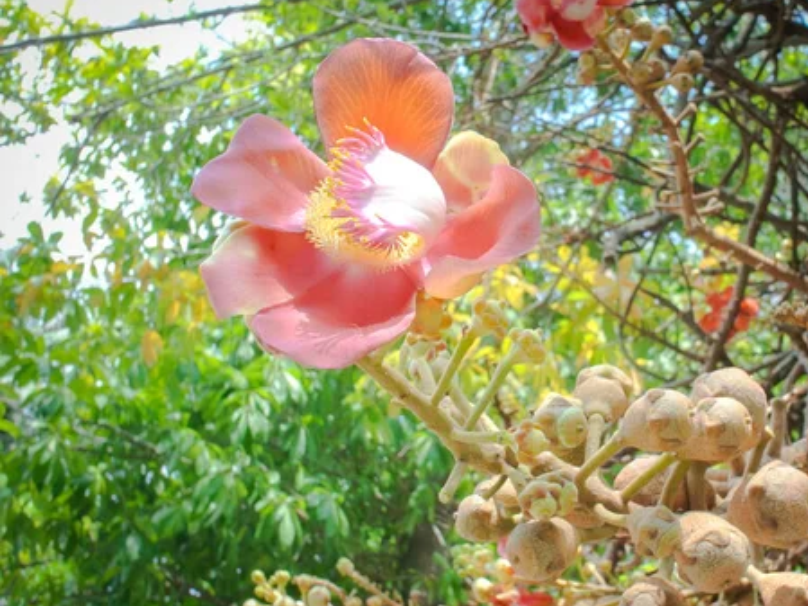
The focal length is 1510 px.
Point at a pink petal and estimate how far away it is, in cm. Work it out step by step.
Position in the image: (341, 317)
Edges: (261, 342), (414, 292)
Size in pixels = √((414 − 261)² + (342 − 292)²) = 161 px
True size ≈ 4.6 cm
Depth = focal length × true size / size in pixels = 1510 × 4.6 / 161 = 43.1 cm
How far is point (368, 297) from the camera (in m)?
0.439
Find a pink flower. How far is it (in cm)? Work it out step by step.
Position in the image: (359, 209)
Edges: (218, 313), (474, 133)
Size in pixels = √((474 − 218)² + (313 − 133)²) = 313 px
True size ≈ 9.2 cm
Depth = focal length × true size / size in pixels = 1510 × 9.2 / 313 = 44.4 cm
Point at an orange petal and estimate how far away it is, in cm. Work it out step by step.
Position in the image: (386, 98)
Edges: (317, 71), (452, 121)
Size in pixels = √((452 − 317)² + (121 − 71)²) = 144 px
True size ≈ 4.4 cm
Depth = focal length × true size / size in pixels = 1510 × 4.4 / 144 = 46.1 cm
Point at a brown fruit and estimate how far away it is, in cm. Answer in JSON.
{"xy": [776, 506], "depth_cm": 39.1}
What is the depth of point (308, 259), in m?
0.449
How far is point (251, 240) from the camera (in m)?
0.444
